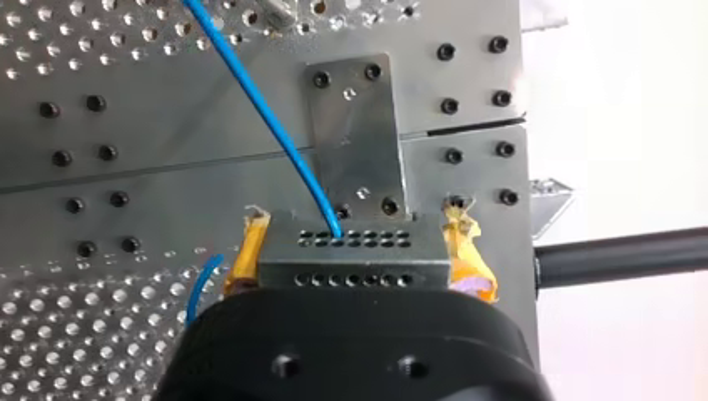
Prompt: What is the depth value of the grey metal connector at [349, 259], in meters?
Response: 0.106 m

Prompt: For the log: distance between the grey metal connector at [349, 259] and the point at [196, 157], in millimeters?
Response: 258 mm

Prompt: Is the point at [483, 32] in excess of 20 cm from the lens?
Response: Yes

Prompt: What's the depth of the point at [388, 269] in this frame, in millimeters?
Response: 106 mm

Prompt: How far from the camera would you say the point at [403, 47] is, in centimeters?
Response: 31.3 cm

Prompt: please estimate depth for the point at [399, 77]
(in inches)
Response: 12.5 in

